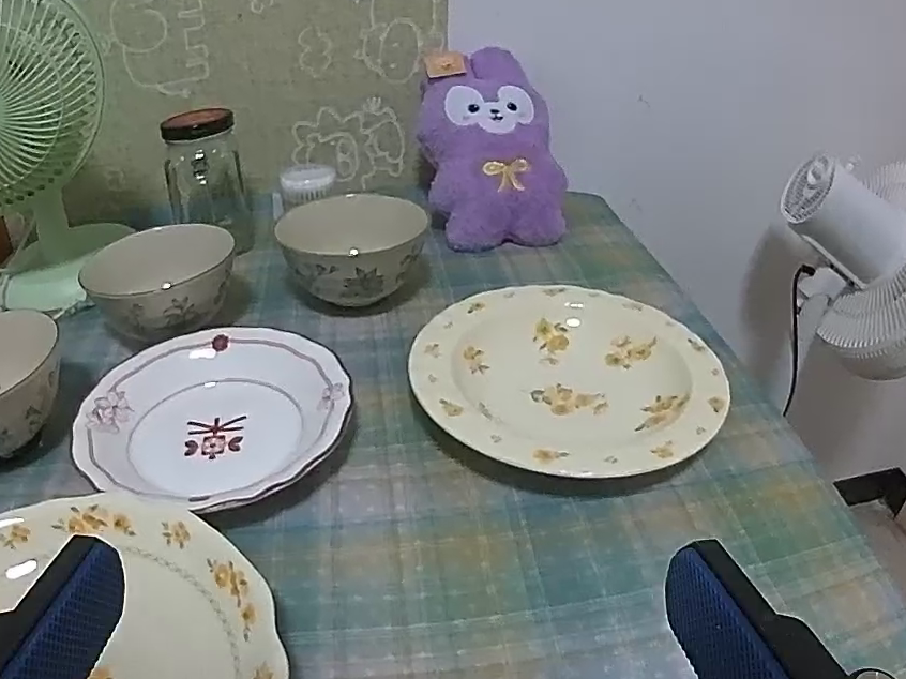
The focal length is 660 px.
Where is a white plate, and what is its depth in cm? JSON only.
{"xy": [214, 417], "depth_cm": 42.0}
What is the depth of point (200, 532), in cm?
30.0
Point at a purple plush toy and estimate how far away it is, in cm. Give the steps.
Pixel: (500, 184)
Edge pixels: (432, 162), (549, 139)
Size in the image = sqrt((549 - 432)**2 + (162 - 139)**2) = 119 px
Actual size ~ 11.8 cm
Distance = focal length * actual size / size in the image = 660 * 11.8 / 119 = 65.4 cm
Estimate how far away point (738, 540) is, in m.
0.316
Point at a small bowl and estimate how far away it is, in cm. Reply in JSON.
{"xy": [357, 262], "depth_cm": 47.4}
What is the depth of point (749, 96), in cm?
69.4
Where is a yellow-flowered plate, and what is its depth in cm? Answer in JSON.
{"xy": [547, 378], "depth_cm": 44.0}
